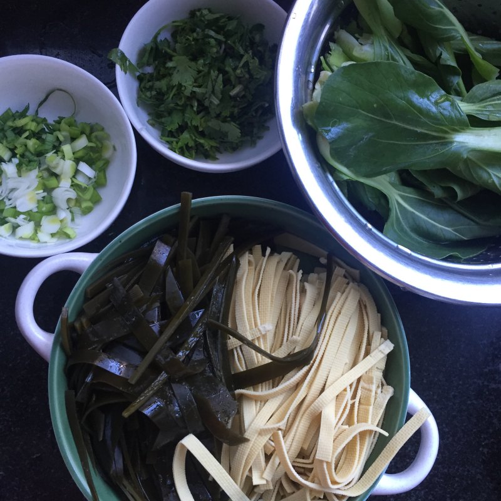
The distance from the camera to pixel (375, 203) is 490 millimetres.
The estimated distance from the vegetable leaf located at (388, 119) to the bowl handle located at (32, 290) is 245 millimetres.
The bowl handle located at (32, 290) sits 483 millimetres from the camera.
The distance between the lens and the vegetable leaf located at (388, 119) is 460 millimetres.
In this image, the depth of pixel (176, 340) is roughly 493 millimetres.
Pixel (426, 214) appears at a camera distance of 484 millimetres.
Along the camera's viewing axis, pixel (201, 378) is 486 millimetres out.
